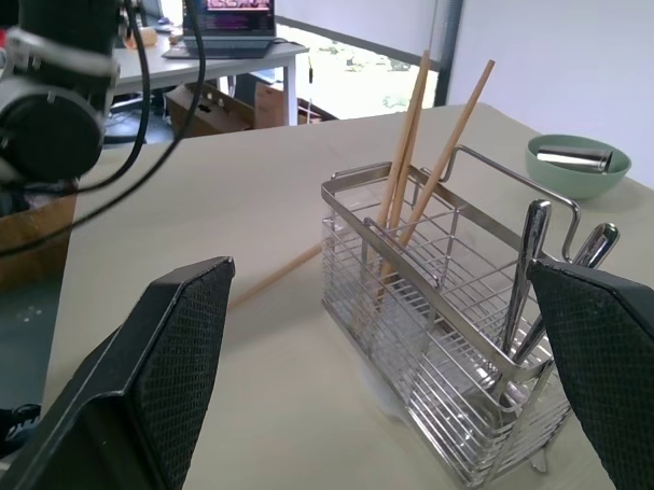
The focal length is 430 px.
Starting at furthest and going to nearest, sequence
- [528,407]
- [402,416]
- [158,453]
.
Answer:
[402,416] > [528,407] > [158,453]

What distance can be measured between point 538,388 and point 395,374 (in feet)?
0.44

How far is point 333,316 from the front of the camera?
1.312ft

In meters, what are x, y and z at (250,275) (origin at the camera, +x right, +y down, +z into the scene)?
(-0.080, 0.032, 0.444)

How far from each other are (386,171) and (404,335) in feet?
0.44

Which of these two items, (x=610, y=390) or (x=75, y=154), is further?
(x=75, y=154)

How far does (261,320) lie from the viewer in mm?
396

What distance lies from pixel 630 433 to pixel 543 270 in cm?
3.8

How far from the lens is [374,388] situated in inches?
13.38

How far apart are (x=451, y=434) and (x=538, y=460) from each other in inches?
2.40

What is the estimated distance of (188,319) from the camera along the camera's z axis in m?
0.07

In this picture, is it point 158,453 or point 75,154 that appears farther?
point 75,154

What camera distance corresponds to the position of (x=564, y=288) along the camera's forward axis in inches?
3.51

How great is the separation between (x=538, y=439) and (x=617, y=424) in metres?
0.25

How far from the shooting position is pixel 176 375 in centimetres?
6.8

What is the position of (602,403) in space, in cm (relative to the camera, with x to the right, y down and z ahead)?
(4.9, 2.8, 7.6)

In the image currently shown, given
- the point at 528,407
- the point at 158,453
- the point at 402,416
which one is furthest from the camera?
the point at 402,416

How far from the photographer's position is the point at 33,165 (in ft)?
0.86

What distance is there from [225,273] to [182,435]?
0.04 m

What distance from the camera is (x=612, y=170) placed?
62.7cm

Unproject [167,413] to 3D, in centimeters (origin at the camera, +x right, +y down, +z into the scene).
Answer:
(-2.5, 2.6, 6.5)

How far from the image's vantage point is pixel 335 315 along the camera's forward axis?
0.40m
